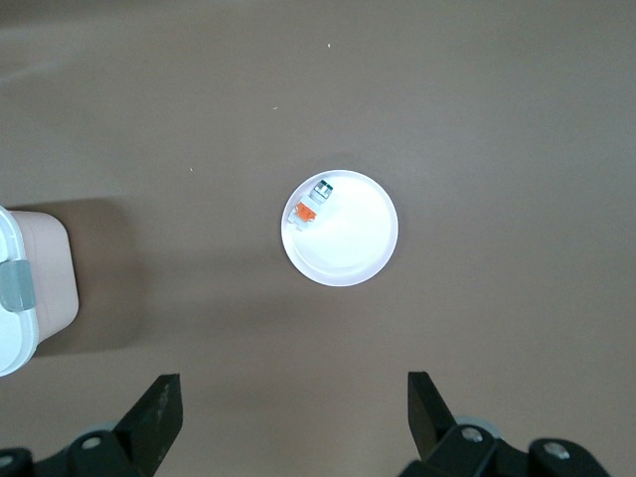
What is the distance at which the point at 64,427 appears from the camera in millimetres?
670

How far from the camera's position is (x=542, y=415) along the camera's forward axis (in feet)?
2.12

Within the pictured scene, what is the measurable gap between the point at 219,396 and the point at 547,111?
712mm

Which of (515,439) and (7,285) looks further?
(515,439)

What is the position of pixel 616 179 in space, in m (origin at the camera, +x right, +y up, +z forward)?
(0.473, 0.097, 0.608)

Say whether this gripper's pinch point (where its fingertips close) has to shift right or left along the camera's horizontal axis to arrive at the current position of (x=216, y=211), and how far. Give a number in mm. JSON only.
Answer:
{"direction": "left", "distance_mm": 160}

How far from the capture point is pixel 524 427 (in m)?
0.65

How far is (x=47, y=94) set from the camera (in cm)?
61.8

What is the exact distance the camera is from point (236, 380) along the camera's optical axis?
65.4cm

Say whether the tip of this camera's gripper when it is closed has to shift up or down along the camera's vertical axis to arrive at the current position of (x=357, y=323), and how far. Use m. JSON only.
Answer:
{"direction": "down", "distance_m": 0.079}

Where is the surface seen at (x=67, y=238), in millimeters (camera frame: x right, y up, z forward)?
(-417, 2, 627)

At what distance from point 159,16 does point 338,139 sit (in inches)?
13.55

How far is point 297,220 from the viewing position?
603 mm

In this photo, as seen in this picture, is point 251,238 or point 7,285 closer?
point 7,285

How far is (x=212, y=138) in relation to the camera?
619 mm

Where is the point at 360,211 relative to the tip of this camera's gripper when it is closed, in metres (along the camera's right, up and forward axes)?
(0.075, 0.106, 0.458)

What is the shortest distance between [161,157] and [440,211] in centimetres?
46.1

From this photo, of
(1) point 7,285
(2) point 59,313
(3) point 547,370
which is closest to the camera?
(1) point 7,285

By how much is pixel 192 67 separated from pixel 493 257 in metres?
0.57

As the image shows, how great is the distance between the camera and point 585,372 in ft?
2.09

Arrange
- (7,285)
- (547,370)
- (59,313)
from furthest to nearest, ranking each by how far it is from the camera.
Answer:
(547,370) → (59,313) → (7,285)

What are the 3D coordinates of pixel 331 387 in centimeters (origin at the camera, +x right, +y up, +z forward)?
(1.9, -24.9, 65.1)

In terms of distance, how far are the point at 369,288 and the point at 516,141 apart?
332mm

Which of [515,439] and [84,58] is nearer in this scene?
[84,58]

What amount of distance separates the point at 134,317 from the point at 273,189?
12.67 inches

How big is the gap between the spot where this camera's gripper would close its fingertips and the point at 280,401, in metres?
0.54

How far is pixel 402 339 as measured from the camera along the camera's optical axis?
2.101 feet
